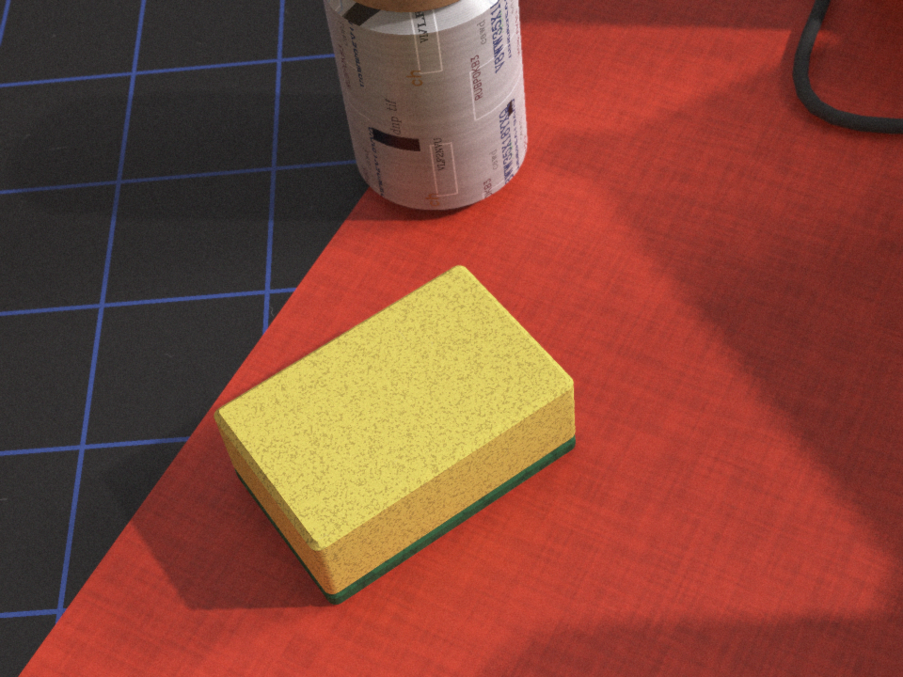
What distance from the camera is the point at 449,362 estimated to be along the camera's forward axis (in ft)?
1.448

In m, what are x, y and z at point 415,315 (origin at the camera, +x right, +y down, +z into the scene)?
(-0.011, -0.007, 0.453)

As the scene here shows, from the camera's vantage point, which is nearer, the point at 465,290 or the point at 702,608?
the point at 702,608

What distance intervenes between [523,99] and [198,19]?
164mm

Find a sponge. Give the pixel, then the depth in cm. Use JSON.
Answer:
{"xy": [399, 431], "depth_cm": 42.8}

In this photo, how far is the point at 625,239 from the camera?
51.2 centimetres

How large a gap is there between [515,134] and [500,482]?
0.134m

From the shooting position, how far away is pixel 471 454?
42.5cm

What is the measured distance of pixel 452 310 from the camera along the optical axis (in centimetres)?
45.3

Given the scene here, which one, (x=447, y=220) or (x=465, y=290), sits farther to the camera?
(x=447, y=220)

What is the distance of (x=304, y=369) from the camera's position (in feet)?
1.459

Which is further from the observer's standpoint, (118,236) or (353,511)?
(118,236)

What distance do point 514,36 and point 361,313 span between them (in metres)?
0.107

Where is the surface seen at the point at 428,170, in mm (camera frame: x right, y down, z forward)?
(-8, -58, 504)

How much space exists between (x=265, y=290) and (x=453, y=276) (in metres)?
0.084

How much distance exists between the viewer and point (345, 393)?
43.8 centimetres

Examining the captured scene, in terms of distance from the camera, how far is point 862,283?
491mm

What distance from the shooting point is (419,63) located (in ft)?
1.520
